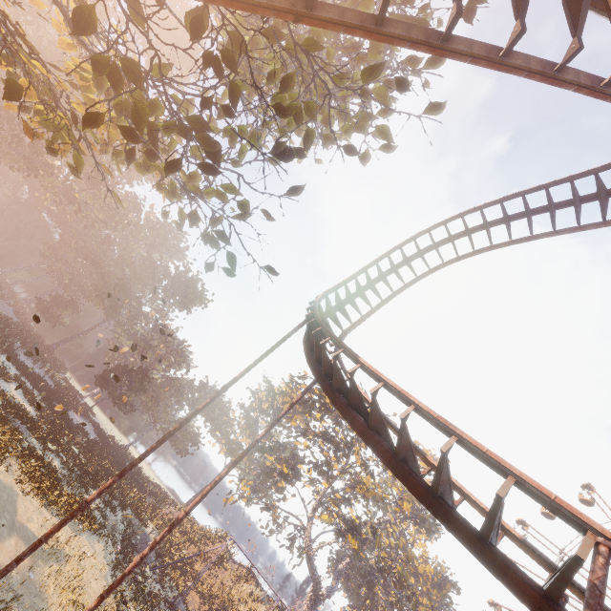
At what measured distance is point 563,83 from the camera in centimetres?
452

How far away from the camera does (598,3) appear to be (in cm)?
531

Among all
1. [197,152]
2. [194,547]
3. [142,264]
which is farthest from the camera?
[142,264]

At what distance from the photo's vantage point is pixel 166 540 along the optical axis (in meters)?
31.4

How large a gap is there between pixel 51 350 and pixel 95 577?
4656cm

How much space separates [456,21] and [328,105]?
7.19 ft

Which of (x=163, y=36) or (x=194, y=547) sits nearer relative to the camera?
(x=194, y=547)

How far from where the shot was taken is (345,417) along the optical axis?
25.3ft

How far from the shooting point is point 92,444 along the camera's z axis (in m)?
31.7

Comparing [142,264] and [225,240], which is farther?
[142,264]

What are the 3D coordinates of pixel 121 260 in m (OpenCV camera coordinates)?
(-36.68, -9.05, 60.97)

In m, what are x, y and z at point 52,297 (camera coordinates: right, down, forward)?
(-43.87, -1.40, 52.88)

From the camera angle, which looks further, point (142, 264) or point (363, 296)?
point (142, 264)

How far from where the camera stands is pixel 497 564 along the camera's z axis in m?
4.57

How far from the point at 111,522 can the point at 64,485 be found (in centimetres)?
587

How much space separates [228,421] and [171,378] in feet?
49.2

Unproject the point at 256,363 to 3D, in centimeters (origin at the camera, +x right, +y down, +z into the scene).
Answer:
(-157, 184, 976)

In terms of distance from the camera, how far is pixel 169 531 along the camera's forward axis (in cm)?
804

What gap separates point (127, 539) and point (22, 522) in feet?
54.3

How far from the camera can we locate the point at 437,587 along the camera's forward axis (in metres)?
56.0

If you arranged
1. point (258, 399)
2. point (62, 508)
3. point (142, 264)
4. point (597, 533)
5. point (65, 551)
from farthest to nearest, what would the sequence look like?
point (258, 399) → point (142, 264) → point (62, 508) → point (65, 551) → point (597, 533)

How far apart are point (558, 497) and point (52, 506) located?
69.1 feet

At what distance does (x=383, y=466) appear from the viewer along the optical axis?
32.6 meters
